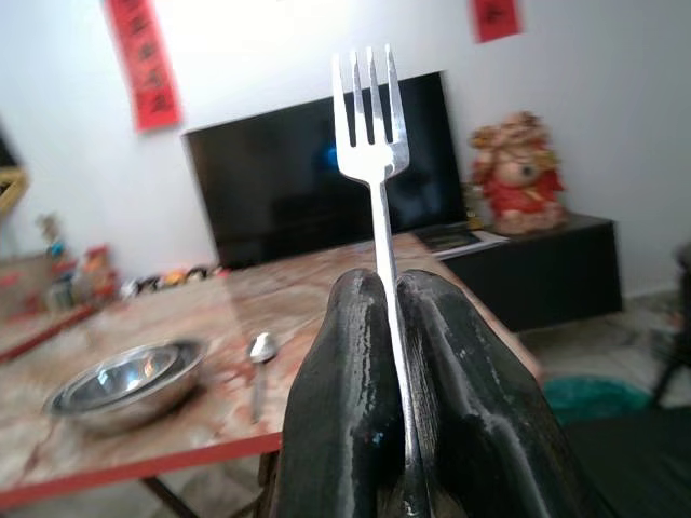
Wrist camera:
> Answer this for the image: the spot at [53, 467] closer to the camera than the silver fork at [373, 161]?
nope
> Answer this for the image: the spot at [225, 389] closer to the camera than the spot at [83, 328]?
yep
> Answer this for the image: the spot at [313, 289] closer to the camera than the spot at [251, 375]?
nope
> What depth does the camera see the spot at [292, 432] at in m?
It's about 0.061 m away.
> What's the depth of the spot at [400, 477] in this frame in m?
Somewhere near 0.062 m.
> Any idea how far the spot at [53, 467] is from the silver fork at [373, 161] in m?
0.477 m
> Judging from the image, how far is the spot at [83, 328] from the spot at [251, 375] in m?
Looks like 0.666 m.
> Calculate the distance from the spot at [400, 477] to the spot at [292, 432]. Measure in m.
Somewhere around 0.017 m.
